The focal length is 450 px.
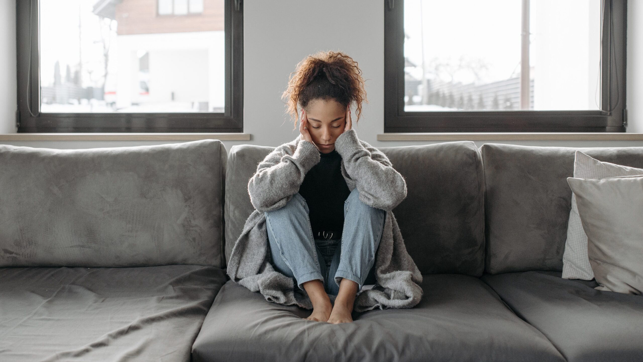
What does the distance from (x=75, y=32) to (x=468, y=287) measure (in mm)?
2233

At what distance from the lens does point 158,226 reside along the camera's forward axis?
1519 mm

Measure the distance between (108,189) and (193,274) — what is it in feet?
1.44

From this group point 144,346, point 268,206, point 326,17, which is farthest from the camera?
point 326,17

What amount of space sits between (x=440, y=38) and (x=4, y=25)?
83.9 inches

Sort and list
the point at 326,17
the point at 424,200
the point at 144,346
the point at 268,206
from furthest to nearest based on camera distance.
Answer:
the point at 326,17 → the point at 424,200 → the point at 268,206 → the point at 144,346

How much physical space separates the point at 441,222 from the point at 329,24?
3.52ft

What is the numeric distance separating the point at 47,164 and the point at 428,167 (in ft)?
4.34

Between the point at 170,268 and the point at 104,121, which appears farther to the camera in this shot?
the point at 104,121

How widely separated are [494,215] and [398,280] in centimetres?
50

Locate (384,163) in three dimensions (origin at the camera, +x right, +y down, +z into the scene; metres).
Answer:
(0.20, -0.05, 1.41)

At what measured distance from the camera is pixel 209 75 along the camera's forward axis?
89.0 inches

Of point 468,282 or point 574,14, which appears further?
point 574,14

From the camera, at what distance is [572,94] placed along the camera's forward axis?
7.35 feet

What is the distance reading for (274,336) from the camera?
3.29 feet

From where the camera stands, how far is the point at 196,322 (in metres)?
1.12

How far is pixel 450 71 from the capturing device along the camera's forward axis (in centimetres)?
225

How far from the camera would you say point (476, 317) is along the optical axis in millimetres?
1097

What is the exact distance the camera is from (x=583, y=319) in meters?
1.08

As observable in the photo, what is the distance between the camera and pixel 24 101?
2256 mm

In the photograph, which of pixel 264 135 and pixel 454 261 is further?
pixel 264 135

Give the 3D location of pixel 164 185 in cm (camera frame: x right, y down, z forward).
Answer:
(-54, 1, 154)

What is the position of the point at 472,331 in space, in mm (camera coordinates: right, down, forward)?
(343, 341, 1015)
